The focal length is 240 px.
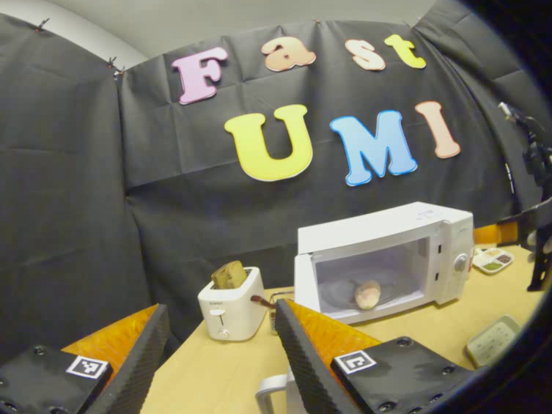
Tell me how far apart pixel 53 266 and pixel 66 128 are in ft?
1.89

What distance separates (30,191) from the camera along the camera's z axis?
1.341 ft

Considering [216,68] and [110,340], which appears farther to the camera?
[216,68]

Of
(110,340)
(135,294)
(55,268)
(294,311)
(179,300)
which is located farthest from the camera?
(179,300)

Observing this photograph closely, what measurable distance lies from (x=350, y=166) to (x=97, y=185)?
992mm

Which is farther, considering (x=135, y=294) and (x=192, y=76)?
(x=192, y=76)

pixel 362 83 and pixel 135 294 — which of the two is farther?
pixel 362 83

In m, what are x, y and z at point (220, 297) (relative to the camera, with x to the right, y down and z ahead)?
(-0.122, 0.247, 0.513)

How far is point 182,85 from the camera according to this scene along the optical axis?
0.93 meters

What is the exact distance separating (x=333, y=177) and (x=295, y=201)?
0.615ft

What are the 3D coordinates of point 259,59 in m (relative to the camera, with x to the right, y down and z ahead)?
(-0.027, -0.815, 0.943)

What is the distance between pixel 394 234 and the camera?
467mm

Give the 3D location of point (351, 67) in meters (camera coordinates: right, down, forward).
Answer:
(0.429, -0.755, 0.932)

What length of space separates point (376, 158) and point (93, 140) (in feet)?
3.82

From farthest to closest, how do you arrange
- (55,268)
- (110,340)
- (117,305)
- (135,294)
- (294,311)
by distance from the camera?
(135,294)
(117,305)
(55,268)
(294,311)
(110,340)

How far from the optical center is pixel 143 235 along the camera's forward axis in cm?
83.1

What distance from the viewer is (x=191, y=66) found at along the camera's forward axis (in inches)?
36.81

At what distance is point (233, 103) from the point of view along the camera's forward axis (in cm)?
92.7

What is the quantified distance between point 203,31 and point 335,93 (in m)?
2.00

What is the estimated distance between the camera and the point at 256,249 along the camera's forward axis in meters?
0.88

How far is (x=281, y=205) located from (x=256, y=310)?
0.46 metres

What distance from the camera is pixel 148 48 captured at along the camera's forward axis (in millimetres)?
1782

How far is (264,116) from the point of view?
0.92 metres
